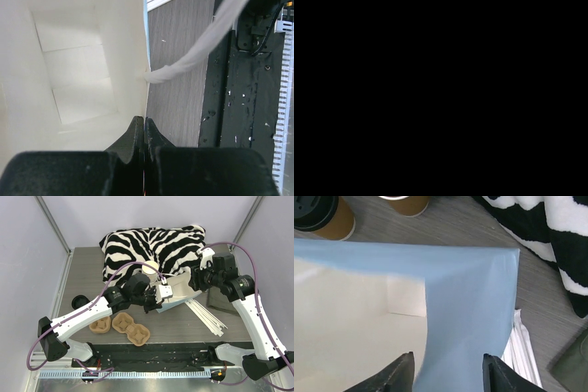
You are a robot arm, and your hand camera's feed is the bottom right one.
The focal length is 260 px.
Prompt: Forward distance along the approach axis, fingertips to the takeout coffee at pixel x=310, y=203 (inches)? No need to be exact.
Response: 11 in

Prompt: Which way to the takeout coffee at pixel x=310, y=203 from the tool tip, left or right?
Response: Left

